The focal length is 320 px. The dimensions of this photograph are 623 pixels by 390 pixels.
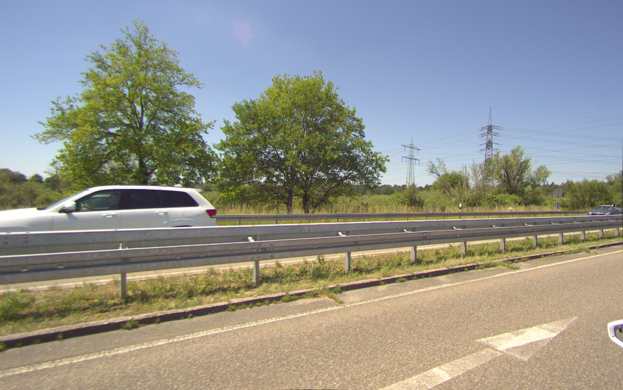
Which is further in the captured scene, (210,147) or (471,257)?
(210,147)

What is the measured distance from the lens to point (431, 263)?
267 inches

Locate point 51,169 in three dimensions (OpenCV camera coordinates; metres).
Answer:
(-19.87, -1.99, 24.14)

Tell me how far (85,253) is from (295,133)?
64.7ft

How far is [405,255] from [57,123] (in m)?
23.8

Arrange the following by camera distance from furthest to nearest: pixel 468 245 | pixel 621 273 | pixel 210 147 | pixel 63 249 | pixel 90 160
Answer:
pixel 90 160, pixel 210 147, pixel 468 245, pixel 621 273, pixel 63 249

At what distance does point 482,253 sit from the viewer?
7.96 m

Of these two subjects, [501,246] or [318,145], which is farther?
[318,145]

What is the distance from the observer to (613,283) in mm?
5927

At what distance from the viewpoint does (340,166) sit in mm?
29530

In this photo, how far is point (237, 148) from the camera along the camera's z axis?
2516 cm

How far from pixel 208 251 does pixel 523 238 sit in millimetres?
11421

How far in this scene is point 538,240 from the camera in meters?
11.0

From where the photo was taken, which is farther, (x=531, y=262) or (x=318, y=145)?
(x=318, y=145)

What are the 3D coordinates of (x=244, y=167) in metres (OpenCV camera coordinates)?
(-5.29, -2.19, 24.41)

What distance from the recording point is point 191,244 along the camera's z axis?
182 inches

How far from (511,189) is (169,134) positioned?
2254 inches

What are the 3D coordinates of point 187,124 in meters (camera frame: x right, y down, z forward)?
(-8.33, -4.59, 21.09)

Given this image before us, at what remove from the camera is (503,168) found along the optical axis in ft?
179

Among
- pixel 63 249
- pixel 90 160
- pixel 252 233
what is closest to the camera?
pixel 63 249

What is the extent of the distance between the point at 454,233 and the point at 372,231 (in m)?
2.29

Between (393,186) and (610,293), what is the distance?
3258cm

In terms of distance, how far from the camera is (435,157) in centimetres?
4921
